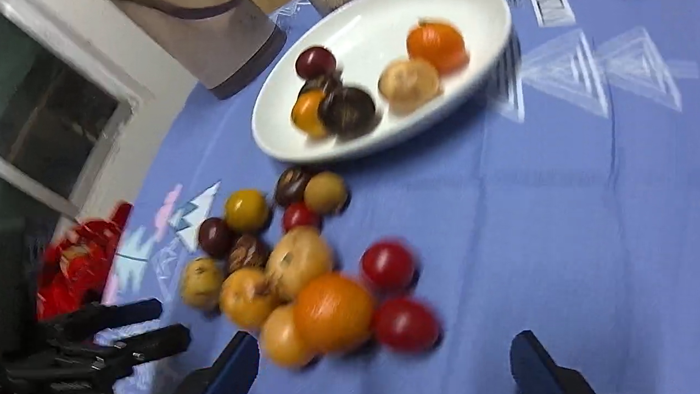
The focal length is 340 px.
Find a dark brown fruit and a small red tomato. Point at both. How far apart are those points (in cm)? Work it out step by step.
Dark brown fruit: at (250, 251), depth ≈ 24.2 cm
Small red tomato: at (405, 325), depth ≈ 16.0 cm
Offset in the image plane ≈ 11.6 cm
Depth offset = 24.2 - 16.0 = 8.2 cm
Straight-line distance = √(offset in the image plane² + depth offset²) = √(11.6² + 8.2²) = 14.2 cm
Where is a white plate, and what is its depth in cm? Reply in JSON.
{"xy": [365, 33], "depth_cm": 32.3}
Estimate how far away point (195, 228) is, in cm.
33.7
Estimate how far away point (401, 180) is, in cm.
22.6
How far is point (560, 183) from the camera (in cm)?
17.3
